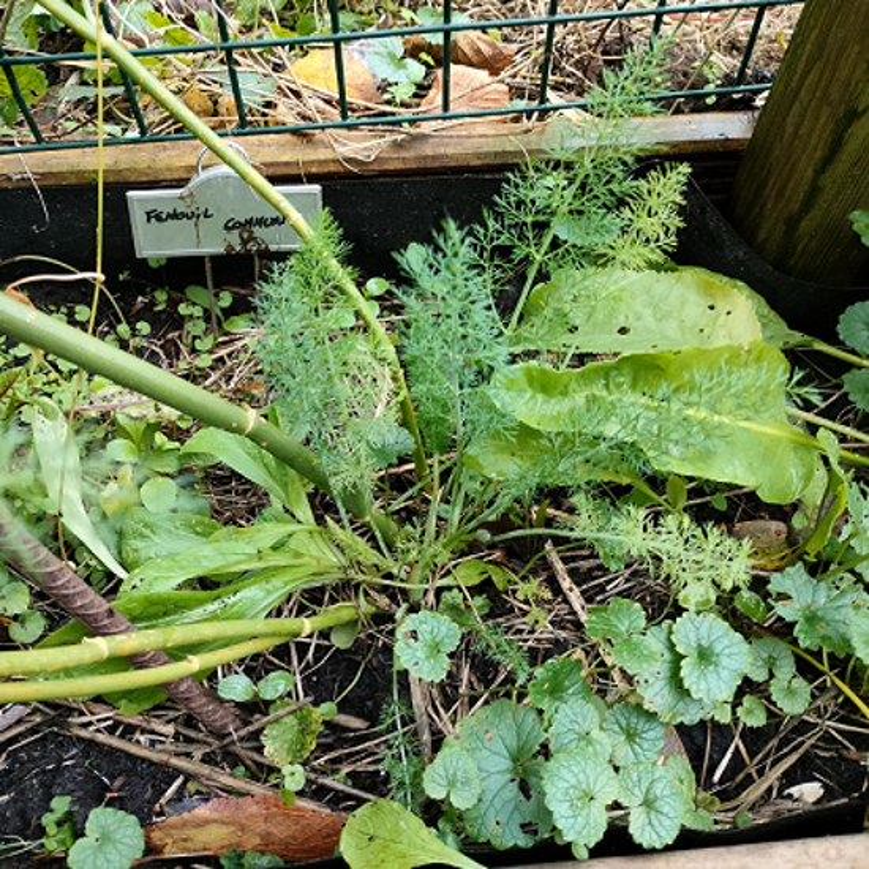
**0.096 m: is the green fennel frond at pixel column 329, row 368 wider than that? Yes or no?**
no

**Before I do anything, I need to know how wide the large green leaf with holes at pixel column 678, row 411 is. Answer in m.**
0.06

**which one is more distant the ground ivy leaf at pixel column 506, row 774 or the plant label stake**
plant label stake

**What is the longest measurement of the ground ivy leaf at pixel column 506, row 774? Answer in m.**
0.06

